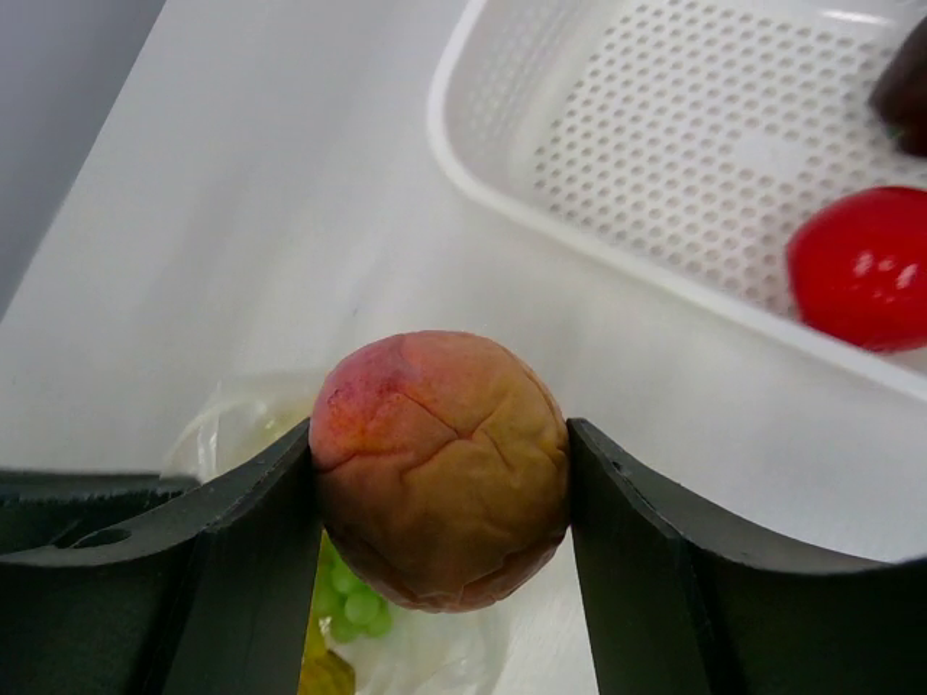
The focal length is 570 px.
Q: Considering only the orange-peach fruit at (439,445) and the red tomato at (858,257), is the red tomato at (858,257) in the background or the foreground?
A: The background.
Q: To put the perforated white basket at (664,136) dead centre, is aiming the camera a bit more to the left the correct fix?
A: No.
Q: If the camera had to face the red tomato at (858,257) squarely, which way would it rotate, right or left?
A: Right.
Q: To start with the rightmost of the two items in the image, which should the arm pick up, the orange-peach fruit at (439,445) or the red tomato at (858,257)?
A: The red tomato.
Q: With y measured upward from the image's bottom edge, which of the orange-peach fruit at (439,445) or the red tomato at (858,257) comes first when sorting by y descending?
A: The red tomato.
